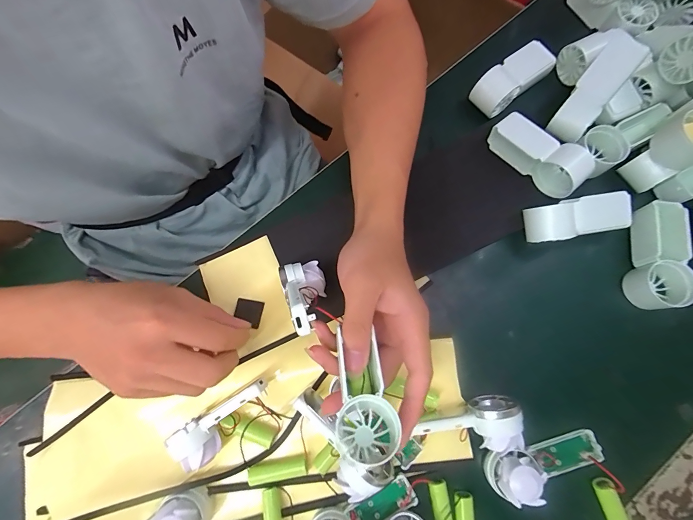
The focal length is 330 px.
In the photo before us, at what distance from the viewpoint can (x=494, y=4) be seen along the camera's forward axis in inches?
31.42

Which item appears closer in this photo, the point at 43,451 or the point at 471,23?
the point at 43,451

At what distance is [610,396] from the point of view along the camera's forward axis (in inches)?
11.43

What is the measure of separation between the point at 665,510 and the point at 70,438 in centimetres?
50.9

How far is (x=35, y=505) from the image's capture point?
286mm

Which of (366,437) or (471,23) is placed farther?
(471,23)

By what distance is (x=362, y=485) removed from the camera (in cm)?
24.9

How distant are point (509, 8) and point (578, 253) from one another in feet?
2.467

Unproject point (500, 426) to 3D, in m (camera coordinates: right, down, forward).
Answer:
(0.120, 0.130, 0.260)

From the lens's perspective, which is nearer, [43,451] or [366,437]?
[366,437]

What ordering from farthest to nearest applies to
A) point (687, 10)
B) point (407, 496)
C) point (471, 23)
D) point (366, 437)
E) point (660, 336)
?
point (471, 23), point (687, 10), point (660, 336), point (407, 496), point (366, 437)

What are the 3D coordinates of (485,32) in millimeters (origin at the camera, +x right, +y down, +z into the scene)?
(345, -567, 829)

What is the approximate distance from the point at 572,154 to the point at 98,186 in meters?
0.416

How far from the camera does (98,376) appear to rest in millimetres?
240

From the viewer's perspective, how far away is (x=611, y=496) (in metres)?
0.261

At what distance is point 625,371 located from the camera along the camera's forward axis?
294 millimetres

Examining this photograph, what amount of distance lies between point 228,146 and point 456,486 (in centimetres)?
38.1

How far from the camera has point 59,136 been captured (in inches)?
8.80

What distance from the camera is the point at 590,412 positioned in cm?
28.6

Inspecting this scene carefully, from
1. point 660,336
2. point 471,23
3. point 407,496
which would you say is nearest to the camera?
point 407,496

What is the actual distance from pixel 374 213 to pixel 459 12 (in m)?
0.881

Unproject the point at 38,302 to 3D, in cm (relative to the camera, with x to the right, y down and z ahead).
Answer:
(-22.5, 3.1, 24.3)

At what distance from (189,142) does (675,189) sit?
45.1 centimetres
